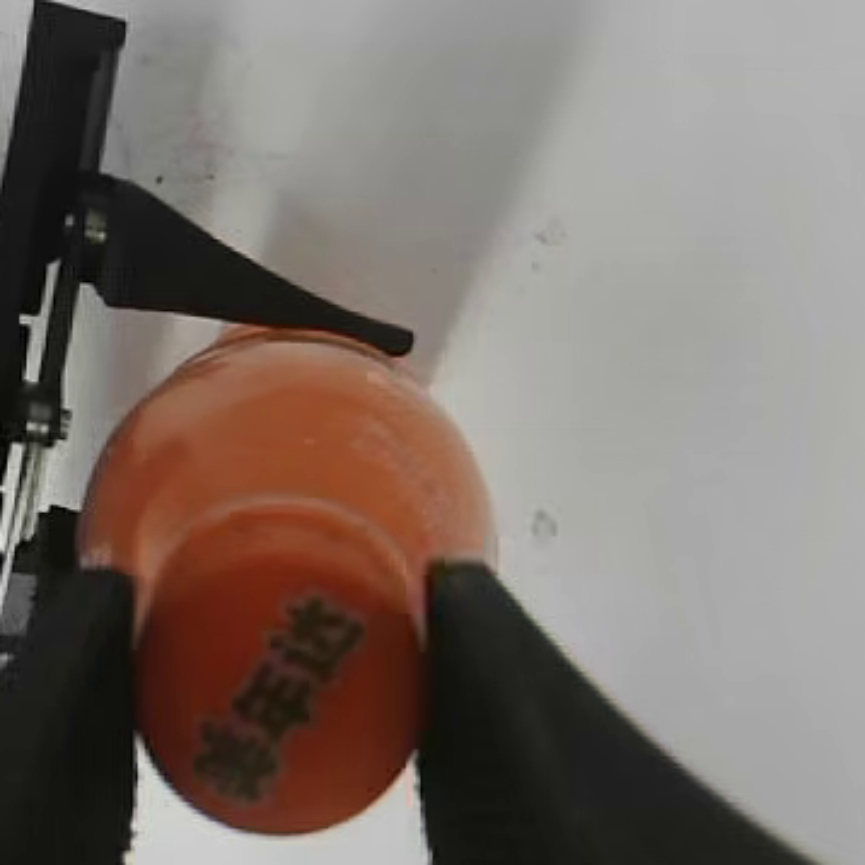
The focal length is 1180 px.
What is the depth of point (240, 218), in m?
0.348
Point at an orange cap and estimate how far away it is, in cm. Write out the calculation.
Location: (281, 663)
Edges: (280, 503), (280, 832)
Apparent span = 832 − 503 = 329 px
Physical span ≈ 3.1 cm
Distance from the camera = focal length × physical span ÷ apparent span = 1180 × 3.1 ÷ 329 = 11.1 cm
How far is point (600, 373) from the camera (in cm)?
34.8
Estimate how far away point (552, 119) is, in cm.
34.2
